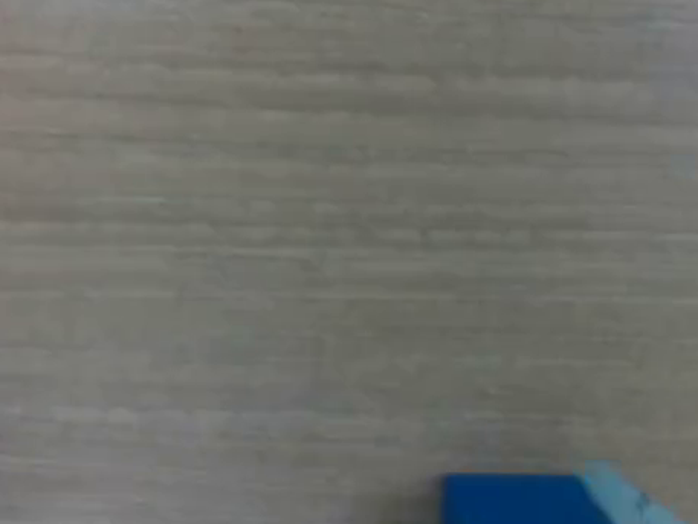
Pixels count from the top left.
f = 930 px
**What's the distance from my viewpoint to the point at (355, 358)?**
16.6 cm or so.

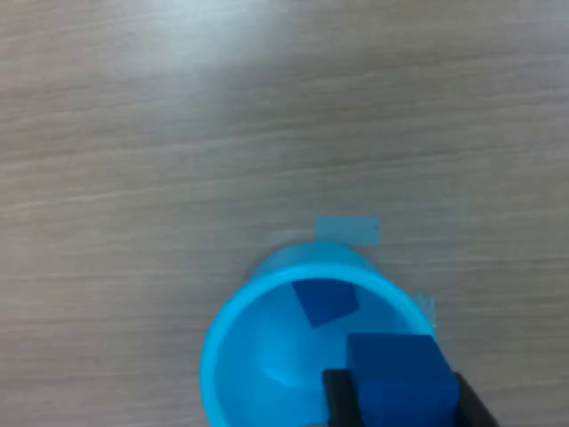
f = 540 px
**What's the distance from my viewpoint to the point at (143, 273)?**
29.4 cm or so.

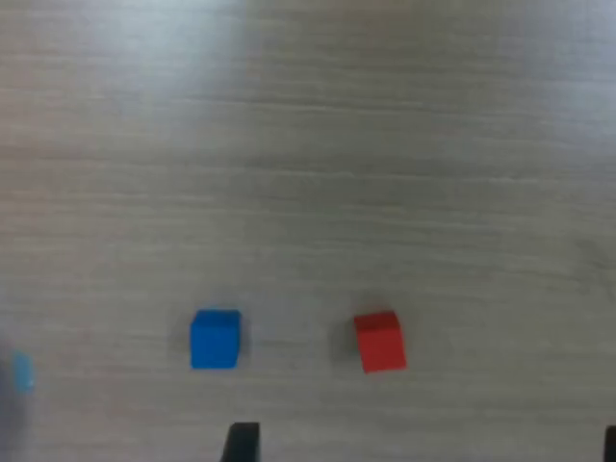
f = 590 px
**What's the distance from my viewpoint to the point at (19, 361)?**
35.8 cm or so.

